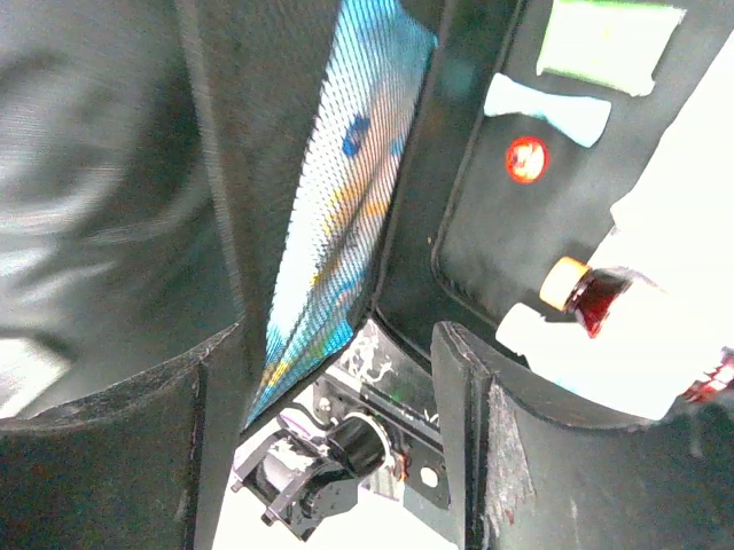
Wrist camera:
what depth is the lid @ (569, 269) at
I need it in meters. Looks like 0.258 m.
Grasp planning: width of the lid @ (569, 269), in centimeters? Something like 1.6 cm.
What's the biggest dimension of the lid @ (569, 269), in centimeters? I'd guess 3.0 cm.
